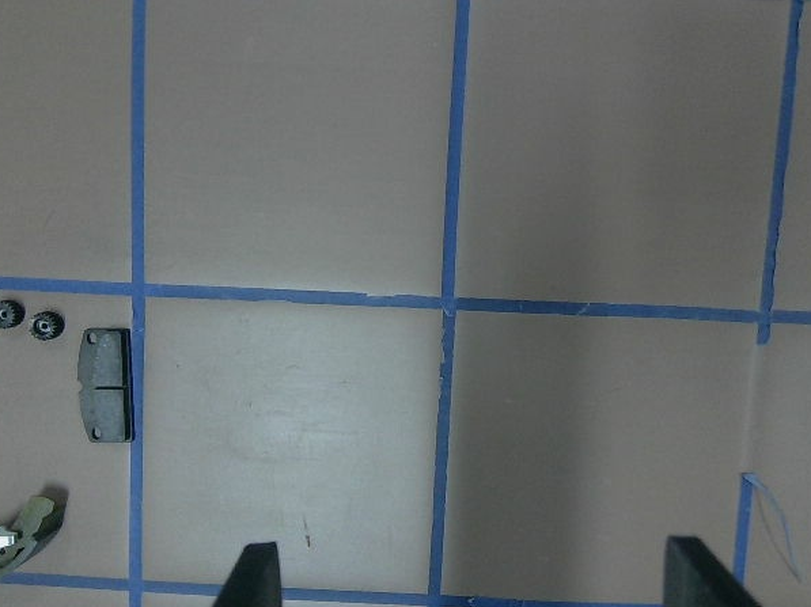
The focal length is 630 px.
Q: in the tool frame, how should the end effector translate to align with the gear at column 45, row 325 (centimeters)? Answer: 30.4 cm left, then 2.2 cm up
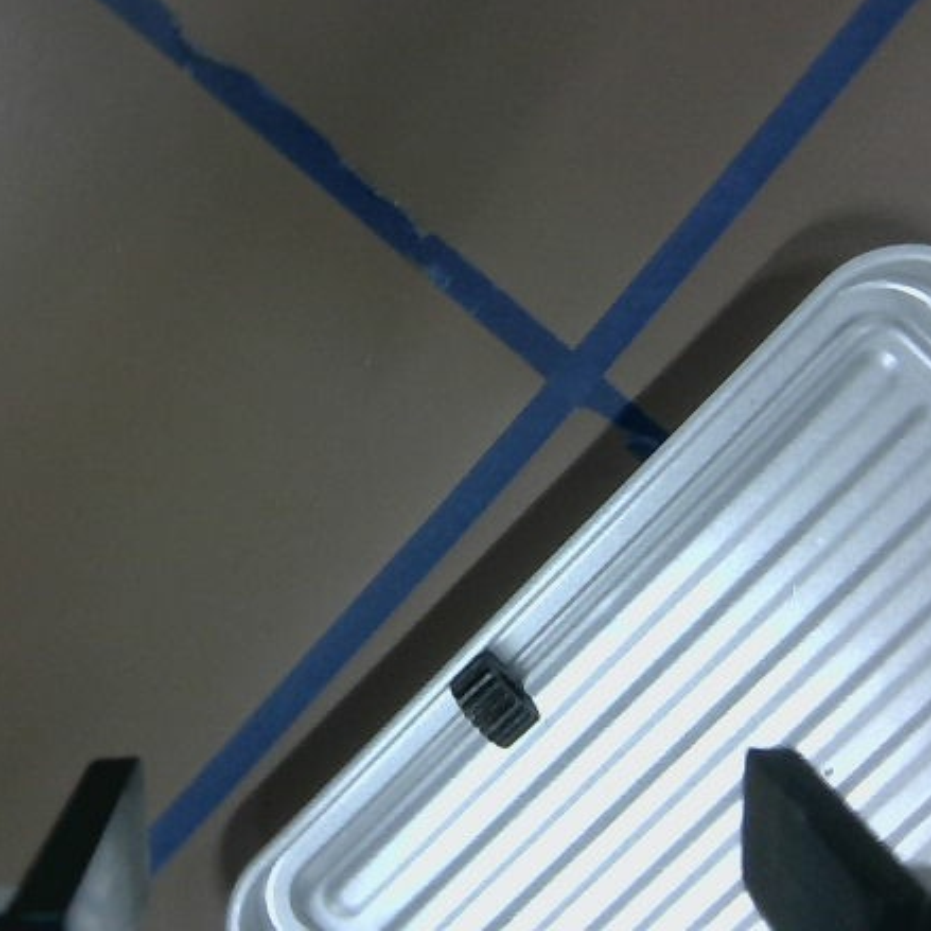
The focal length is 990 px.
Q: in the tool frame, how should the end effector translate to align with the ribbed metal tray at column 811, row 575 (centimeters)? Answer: 10.3 cm right, then 0.7 cm up
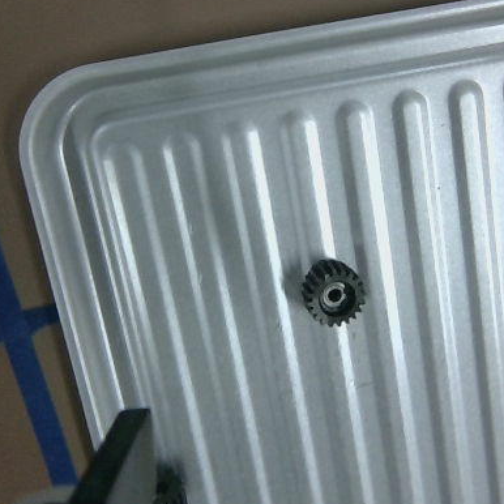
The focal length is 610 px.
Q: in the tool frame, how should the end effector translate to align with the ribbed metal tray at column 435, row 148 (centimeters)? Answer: 4.1 cm right, then 6.9 cm up
